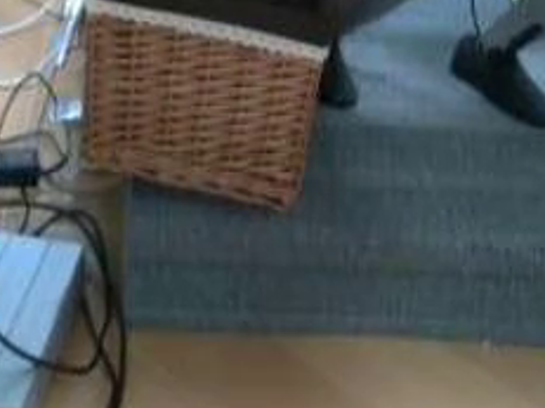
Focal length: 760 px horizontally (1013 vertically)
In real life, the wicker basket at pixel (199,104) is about 29 cm long.
